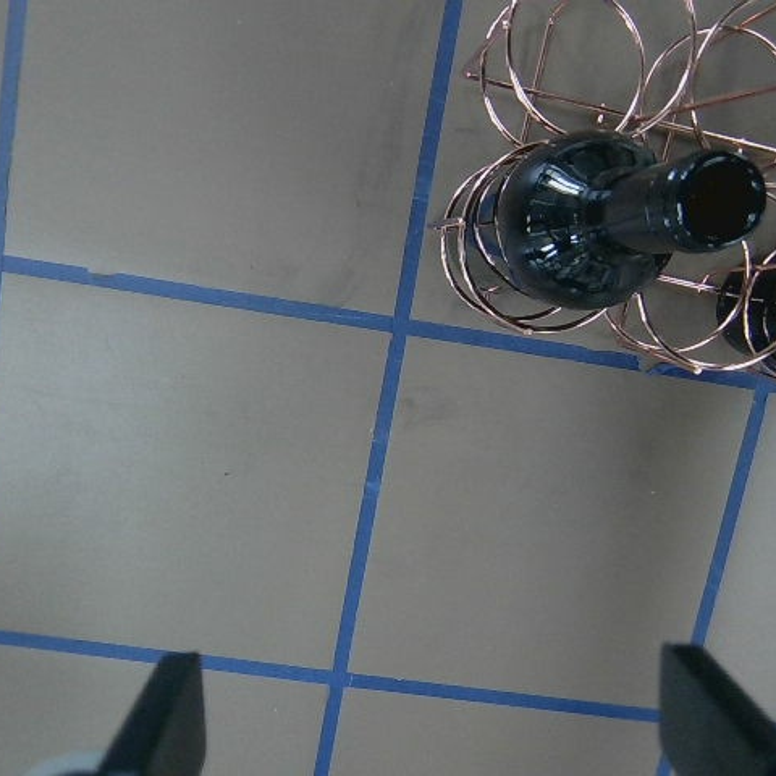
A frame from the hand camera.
- Distance the end effector must still advance to draw level with the bottle seen at (x=587, y=217)? Round it.
- ~5 inches
- How far must the end effector travel sideways and vertically to aim directly at the bottle seen at (x=587, y=217)? Round it.
- Right by 3 inches, up by 4 inches
